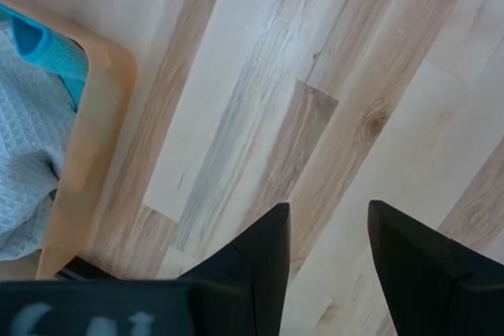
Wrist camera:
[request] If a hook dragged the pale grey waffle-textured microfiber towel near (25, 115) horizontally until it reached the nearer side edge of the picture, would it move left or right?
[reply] Left.
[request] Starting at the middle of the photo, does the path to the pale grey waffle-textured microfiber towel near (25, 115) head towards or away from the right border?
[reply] Away from.
